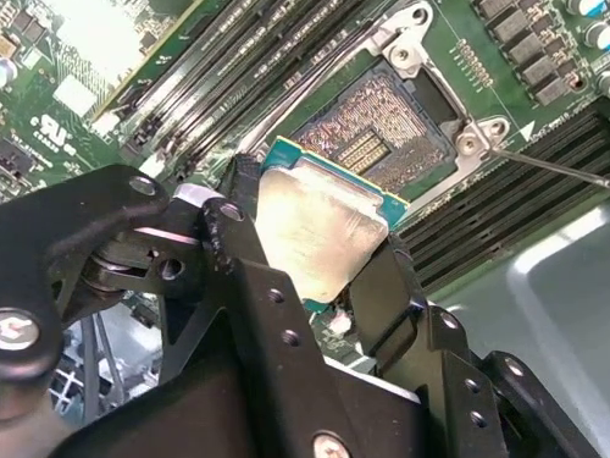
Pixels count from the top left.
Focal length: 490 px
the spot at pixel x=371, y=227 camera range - 15 centimeters
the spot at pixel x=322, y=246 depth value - 15 centimeters
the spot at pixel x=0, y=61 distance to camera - 18 centimeters
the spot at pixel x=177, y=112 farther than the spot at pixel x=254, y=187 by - 6 centimeters
